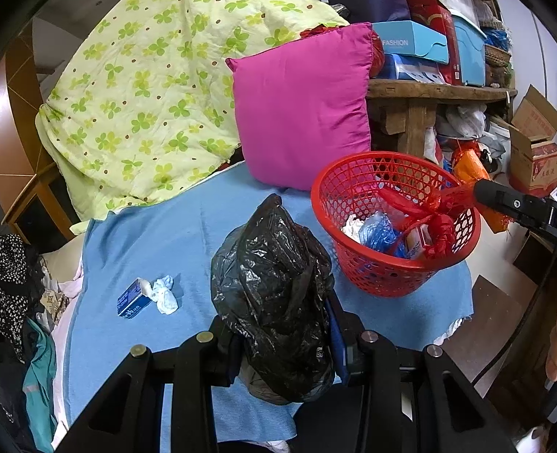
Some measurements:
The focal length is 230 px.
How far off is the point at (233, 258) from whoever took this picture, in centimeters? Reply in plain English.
Depth: 8.4 centimeters.
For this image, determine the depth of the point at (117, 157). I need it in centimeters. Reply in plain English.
The point at (117, 157) sits about 80.2 centimeters away.
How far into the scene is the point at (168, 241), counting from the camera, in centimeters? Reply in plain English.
About 54.9 centimeters.
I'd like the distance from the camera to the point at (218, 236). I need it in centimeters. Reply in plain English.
That's 49.2 centimeters.
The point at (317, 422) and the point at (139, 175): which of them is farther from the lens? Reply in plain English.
Probably the point at (139, 175).
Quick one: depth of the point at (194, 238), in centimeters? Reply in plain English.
Roughly 51.8 centimeters from the viewpoint.
